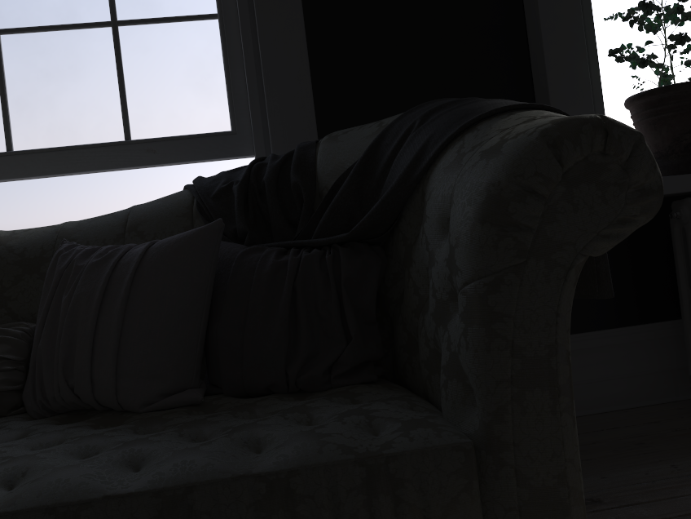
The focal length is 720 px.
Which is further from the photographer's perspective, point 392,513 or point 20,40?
point 20,40

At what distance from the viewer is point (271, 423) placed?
53.6 inches

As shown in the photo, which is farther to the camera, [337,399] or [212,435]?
[337,399]

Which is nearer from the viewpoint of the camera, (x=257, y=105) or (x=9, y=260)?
(x=9, y=260)

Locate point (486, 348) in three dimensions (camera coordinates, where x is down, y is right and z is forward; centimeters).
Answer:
(15, 24, 122)

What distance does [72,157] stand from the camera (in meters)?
2.67

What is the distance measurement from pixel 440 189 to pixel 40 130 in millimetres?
1804

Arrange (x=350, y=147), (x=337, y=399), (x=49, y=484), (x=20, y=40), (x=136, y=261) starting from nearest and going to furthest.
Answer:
1. (x=49, y=484)
2. (x=337, y=399)
3. (x=136, y=261)
4. (x=350, y=147)
5. (x=20, y=40)

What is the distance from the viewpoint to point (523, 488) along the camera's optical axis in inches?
47.6

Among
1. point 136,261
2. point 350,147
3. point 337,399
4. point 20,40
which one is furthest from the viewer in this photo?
point 20,40

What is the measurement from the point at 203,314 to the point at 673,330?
2144 mm

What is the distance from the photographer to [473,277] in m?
1.25

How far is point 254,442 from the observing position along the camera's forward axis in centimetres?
130

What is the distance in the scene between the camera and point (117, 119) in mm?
2720

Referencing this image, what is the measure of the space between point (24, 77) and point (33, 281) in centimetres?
102

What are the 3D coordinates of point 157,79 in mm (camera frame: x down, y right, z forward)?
(-686, -717, 2744)

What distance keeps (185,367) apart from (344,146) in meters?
0.75

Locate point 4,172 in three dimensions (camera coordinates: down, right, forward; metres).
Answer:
(-0.32, -1.25, 2.63)

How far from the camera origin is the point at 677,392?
3008 mm

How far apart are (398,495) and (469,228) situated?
1.53 ft

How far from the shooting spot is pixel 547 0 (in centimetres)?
285

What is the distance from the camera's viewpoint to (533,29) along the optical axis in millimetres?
2920

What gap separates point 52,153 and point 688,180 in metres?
2.39
